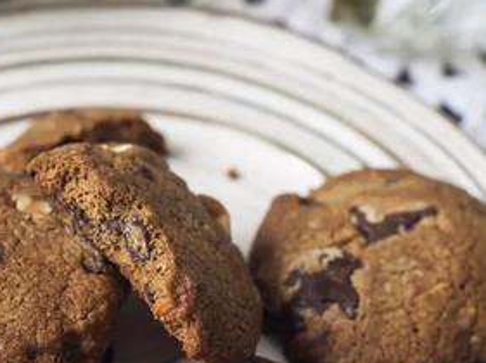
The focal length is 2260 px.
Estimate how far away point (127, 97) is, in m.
0.549
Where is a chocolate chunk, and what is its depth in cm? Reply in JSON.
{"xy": [390, 222], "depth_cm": 49.2}
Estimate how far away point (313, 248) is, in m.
0.492
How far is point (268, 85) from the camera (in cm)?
55.0
